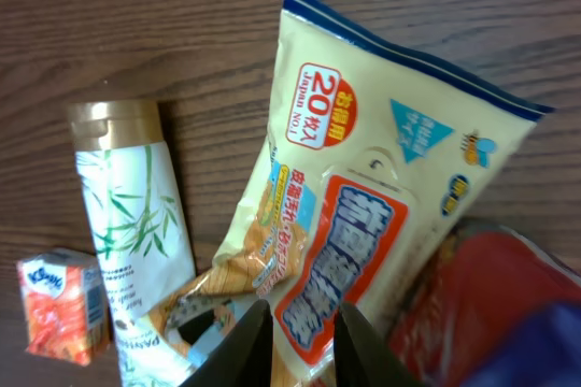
how far is the packet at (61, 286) from the camera along each axis (x right, y down, z forward)? give three numbers in meters.
[-0.161, 0.064, 0.233]
With the camera at the origin and axes x right, y down, z forward, what are the coordinates of the bottle in meters?
[-0.095, 0.002, 0.194]
